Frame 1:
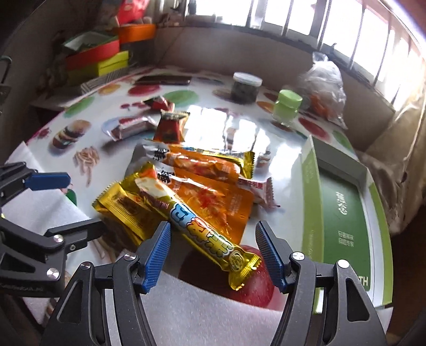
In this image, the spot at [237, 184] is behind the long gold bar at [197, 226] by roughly 4.2 cm.
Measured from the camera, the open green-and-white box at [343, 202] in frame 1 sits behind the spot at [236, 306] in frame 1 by 8.7 cm.
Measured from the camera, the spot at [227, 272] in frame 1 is 12.2 cm away.
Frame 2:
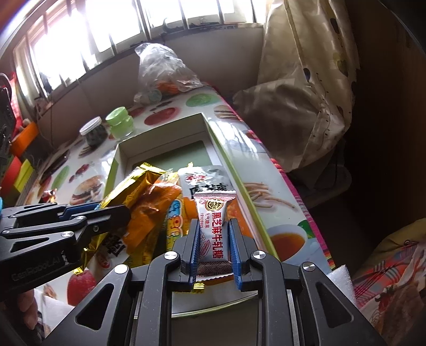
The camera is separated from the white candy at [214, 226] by 11.0 cm.
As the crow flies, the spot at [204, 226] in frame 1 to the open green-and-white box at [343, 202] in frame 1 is 21.3 cm.
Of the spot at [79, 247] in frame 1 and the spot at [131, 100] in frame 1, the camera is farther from the spot at [131, 100] in frame 1.
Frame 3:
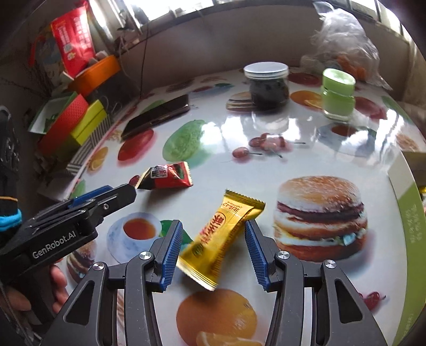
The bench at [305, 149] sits 16.1 cm from the camera.
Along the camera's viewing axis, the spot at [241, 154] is 18.4 cm out.
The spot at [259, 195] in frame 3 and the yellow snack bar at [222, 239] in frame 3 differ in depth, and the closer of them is the yellow snack bar at [222, 239] in frame 3.
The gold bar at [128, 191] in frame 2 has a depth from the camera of 13.3 cm.
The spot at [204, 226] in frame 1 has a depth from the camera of 12.0 cm.
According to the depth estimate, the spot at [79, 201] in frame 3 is 13.0 cm from the camera.
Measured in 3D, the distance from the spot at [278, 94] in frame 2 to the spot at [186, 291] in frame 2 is 54.6 cm.
